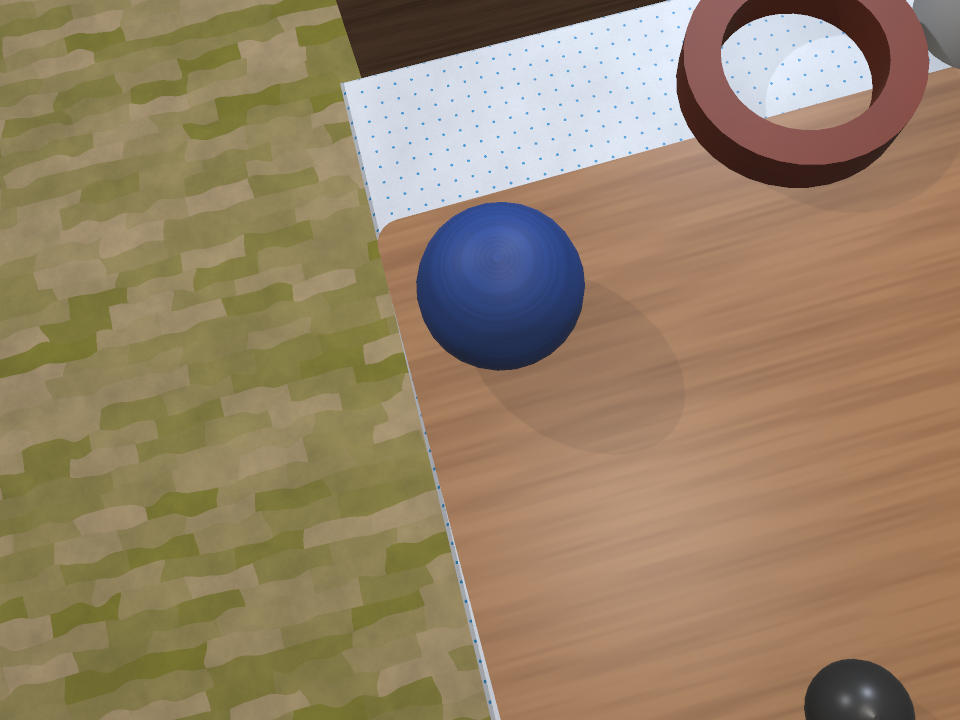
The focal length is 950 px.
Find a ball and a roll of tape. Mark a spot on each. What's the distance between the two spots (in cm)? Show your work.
Ball: at (500, 286), depth ≈ 36.4 cm
Roll of tape: at (791, 149), depth ≈ 42.0 cm
Difference in the image plane ≈ 14.6 cm
Depth difference = 42.0 − 36.4 = 5.6 cm
Straight-line distance = √(difference in the image plane² + depth difference²) = √(14.6² + 5.6²) = 15.6 cm
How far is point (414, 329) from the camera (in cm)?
43.4
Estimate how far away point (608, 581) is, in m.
0.401
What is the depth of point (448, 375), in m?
0.428
